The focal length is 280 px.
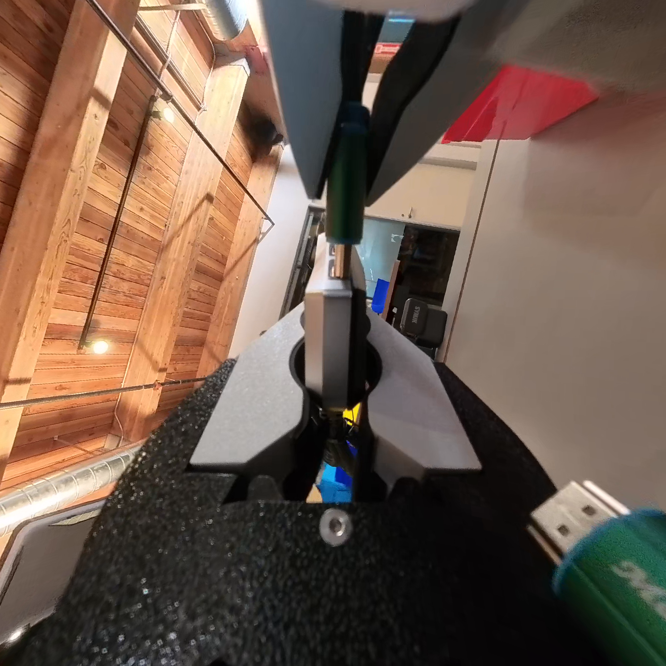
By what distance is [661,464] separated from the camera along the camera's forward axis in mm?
108

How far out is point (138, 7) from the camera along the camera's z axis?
6.628 feet

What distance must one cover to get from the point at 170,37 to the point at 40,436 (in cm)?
381.4

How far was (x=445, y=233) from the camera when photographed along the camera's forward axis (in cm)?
401.4

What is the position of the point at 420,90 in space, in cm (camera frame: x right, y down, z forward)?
(1.9, -5.3, 6.1)

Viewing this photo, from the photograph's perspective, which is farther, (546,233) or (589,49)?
(546,233)

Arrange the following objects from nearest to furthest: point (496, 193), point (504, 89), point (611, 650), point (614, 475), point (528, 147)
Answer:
point (611, 650), point (614, 475), point (504, 89), point (528, 147), point (496, 193)

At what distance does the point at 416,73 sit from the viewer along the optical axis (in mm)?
61

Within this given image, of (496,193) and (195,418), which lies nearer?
(195,418)

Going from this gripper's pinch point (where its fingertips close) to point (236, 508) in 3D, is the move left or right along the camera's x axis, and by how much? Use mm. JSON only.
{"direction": "left", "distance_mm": 18}

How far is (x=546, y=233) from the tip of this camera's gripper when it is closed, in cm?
22.2

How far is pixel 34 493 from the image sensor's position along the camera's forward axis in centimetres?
175.3

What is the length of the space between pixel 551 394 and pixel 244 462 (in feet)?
0.672

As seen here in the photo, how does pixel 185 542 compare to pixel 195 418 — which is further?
pixel 195 418

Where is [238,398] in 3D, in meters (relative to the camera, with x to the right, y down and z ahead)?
(-0.027, 0.019, 0.080)

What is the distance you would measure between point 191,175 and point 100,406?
104.58 inches

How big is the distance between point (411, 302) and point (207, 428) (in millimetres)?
551

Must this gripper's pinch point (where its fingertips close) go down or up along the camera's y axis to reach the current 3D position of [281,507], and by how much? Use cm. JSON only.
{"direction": "down", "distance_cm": 4.8}

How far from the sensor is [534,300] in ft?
0.779

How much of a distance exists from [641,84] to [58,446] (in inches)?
147.55

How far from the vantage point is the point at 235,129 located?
12.439 ft

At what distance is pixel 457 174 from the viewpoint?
4.014 meters

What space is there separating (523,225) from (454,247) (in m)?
4.143

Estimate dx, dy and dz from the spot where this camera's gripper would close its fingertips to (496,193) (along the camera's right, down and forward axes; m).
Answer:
(0.259, -0.207, 0.291)

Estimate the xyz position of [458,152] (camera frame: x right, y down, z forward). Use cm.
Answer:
(178.0, -255.1, 395.5)

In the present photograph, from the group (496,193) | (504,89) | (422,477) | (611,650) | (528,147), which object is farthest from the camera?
(496,193)

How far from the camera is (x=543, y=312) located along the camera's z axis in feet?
0.722
